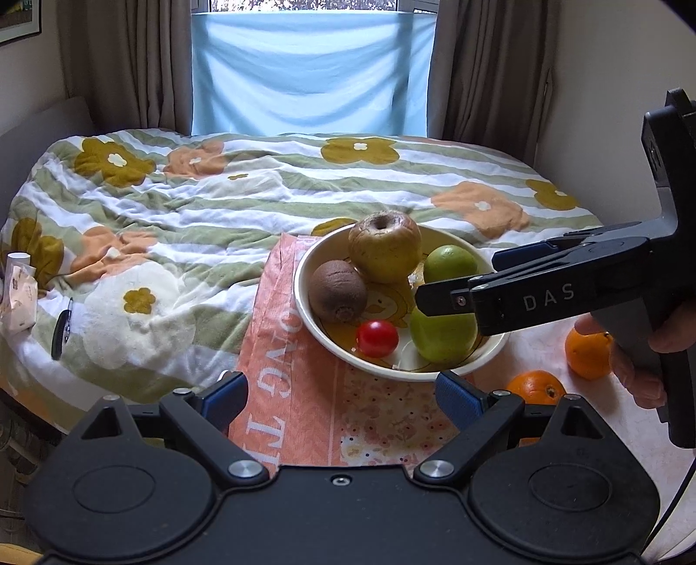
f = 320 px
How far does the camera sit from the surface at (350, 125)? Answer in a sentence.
It's about 138.3 cm away.
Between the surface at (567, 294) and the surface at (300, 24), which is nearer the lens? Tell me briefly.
Closer: the surface at (567, 294)
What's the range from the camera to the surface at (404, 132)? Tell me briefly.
Maybe 144.1 cm.
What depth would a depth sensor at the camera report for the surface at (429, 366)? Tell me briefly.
Looks like 24.5 cm.
